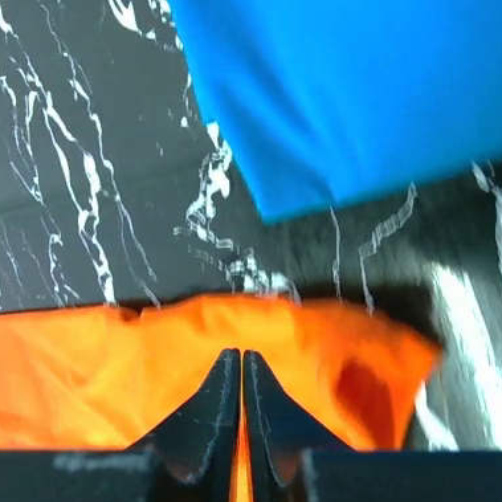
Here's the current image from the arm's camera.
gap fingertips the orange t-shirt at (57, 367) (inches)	11
